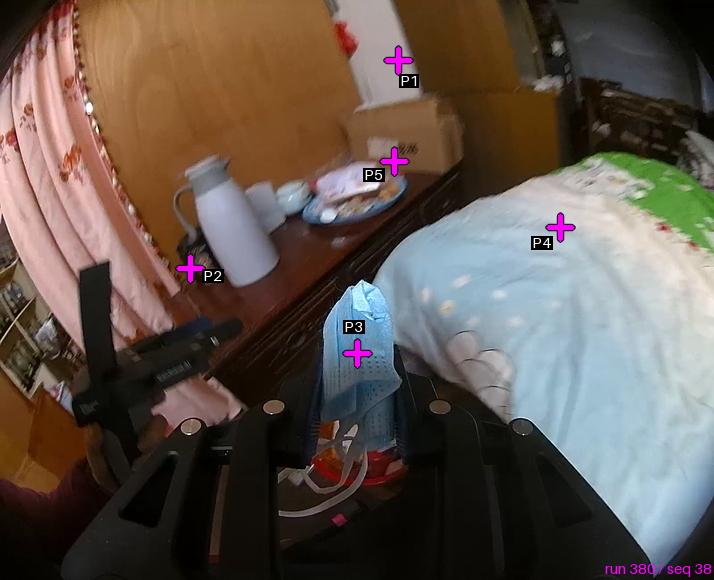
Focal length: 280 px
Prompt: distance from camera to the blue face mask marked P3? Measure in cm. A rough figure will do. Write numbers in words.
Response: nine centimetres

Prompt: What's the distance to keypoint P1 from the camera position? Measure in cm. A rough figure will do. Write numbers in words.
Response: eighty-five centimetres

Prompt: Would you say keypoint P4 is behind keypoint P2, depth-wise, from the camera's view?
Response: no

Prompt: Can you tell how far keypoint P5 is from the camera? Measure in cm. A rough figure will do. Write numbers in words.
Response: ninety-three centimetres

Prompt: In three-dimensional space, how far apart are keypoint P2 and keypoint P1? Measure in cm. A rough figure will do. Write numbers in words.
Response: one hundred eleven centimetres

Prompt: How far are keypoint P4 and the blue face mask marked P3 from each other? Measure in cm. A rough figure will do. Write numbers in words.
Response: thirty-six centimetres

